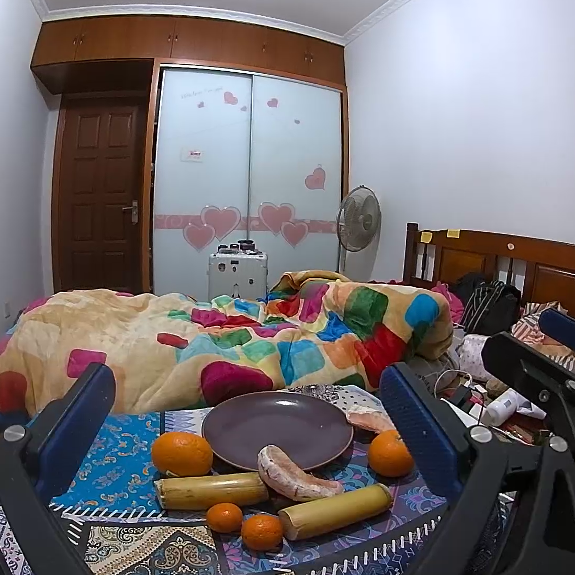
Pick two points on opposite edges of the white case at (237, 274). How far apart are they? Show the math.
Physical size ≈ 36.2 cm
Opposite edges: (207, 275), (267, 274)
Apparent size = √((267 - 207)² + (275 - 274)²) = 60 px
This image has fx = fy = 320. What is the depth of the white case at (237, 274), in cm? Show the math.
Depth = focal length × physical size / apparent size = 320 × 36.2 / 60 = 193.1 cm
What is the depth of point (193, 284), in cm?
226.0
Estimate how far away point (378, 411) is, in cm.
39.3
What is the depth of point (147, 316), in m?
0.99
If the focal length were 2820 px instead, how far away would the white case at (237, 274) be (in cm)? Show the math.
Depth = focal length × physical size / apparent size = 2820 × 36.2 / 60 = 1701.4 cm
